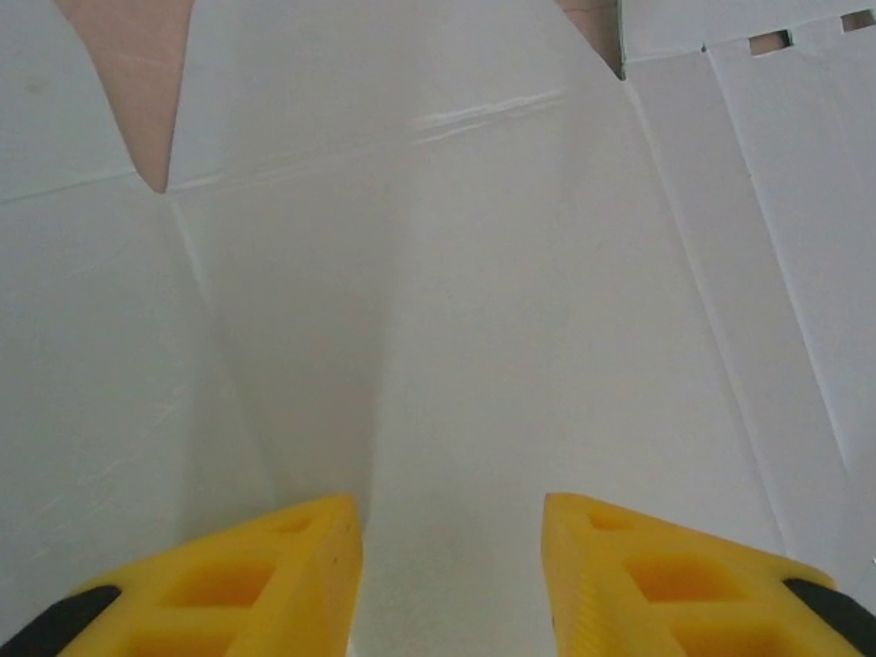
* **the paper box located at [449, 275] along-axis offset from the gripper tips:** 0.034m
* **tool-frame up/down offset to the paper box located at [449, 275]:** 0.029m up
